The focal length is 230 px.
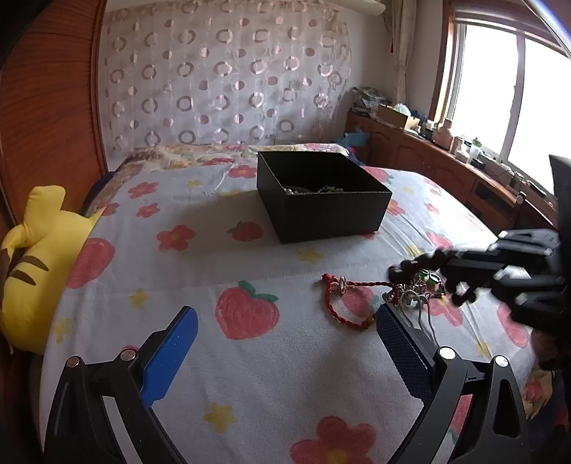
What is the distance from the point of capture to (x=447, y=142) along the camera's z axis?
1.300 meters

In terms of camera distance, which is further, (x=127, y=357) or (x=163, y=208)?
(x=163, y=208)

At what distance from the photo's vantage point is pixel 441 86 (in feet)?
4.295

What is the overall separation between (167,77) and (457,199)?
236.7cm

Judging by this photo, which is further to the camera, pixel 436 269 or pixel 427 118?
pixel 427 118

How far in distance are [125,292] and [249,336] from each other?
11.9 centimetres

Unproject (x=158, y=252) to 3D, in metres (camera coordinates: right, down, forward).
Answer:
(-0.128, 0.020, 0.201)

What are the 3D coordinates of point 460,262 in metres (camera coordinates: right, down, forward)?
(0.131, 0.021, 0.131)

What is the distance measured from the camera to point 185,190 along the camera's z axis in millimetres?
306

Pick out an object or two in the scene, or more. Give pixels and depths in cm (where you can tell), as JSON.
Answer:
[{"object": "wooden headboard", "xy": [49, 103]}, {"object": "bedsheet", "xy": [251, 390], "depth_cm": 11.5}]

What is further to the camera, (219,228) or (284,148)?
(284,148)

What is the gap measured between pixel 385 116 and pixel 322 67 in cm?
74.8

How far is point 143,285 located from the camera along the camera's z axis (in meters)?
0.167

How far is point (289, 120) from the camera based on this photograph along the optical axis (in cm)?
197.4

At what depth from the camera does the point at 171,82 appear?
1422mm

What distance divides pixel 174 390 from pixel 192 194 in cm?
25.3

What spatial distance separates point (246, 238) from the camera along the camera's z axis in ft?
0.762

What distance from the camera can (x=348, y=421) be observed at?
0.100 meters
